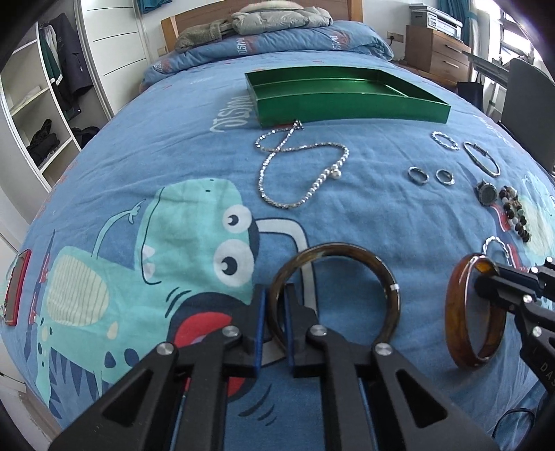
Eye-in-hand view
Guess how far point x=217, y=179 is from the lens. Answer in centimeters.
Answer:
17.9
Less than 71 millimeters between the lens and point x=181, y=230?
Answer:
Nope.
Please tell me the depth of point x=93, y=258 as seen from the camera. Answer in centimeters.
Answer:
15.2
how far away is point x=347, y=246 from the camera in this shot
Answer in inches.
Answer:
4.8
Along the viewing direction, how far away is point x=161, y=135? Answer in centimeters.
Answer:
26.4
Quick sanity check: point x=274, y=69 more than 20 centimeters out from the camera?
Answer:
Yep.
